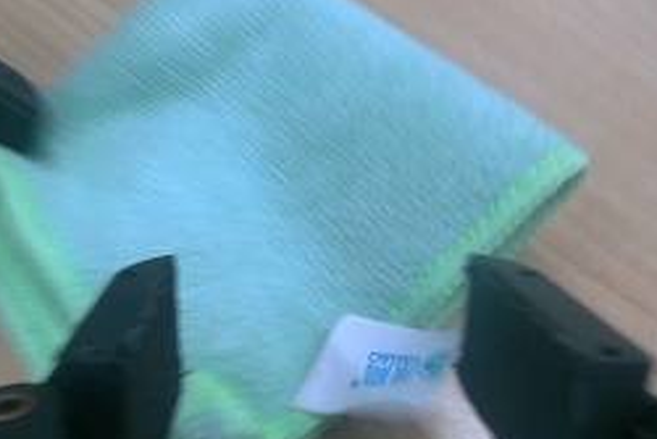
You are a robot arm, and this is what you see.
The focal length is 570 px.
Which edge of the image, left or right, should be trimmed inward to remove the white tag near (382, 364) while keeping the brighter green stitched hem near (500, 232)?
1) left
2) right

1)

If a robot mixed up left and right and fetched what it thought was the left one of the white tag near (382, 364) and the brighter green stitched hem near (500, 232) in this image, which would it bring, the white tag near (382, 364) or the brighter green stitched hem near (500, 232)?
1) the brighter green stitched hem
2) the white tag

1)

